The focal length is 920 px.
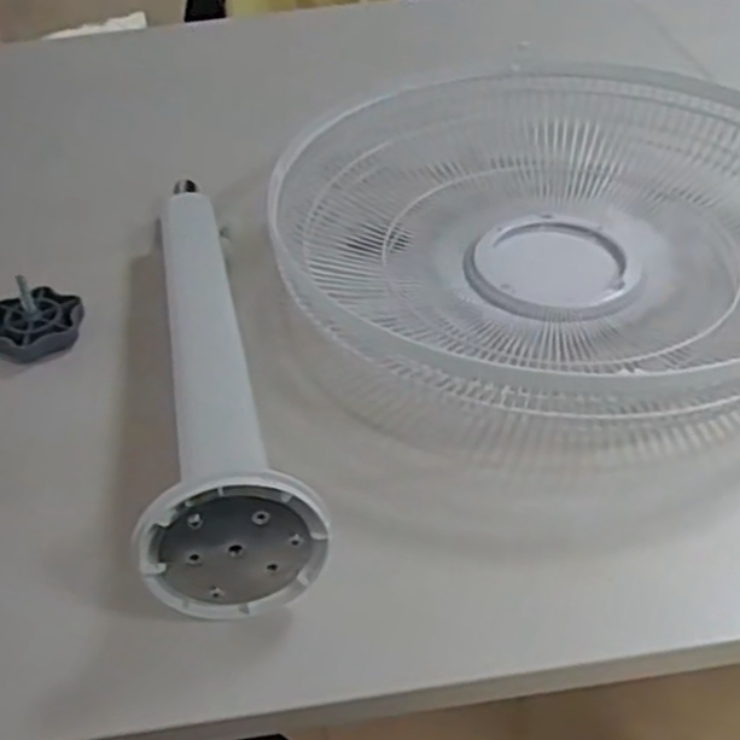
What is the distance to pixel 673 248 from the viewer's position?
0.776 meters

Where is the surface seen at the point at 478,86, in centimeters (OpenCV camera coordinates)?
(10.1, -26.5, 90.6)

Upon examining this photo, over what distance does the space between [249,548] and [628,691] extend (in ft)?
2.982

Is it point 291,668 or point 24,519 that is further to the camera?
point 24,519

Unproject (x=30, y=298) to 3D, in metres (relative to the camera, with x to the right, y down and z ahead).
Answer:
(-0.270, -0.056, 0.730)

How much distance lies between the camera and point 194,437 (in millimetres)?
550

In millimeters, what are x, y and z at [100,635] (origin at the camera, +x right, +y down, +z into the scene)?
(-158, 156, 525)

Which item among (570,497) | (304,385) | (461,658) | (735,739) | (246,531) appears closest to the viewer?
(246,531)

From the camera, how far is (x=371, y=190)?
0.844 m

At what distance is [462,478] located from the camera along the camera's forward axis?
607 millimetres

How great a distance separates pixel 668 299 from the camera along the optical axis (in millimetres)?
742

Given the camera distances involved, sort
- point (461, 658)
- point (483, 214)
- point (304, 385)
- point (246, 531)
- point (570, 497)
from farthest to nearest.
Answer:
point (483, 214) > point (304, 385) > point (570, 497) > point (461, 658) > point (246, 531)

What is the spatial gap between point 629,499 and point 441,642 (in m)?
0.160

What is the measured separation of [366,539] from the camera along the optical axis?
53.6cm

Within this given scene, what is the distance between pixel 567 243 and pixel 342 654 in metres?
0.419

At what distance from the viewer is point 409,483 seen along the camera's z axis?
0.599m

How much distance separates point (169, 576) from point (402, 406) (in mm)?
225

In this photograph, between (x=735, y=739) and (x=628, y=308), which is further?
(x=735, y=739)

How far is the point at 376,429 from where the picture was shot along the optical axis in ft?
2.103

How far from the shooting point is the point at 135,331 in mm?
752

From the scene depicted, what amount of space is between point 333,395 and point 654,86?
1.588 feet

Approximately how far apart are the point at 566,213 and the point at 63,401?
0.446 m

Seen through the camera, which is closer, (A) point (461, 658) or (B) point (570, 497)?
(A) point (461, 658)
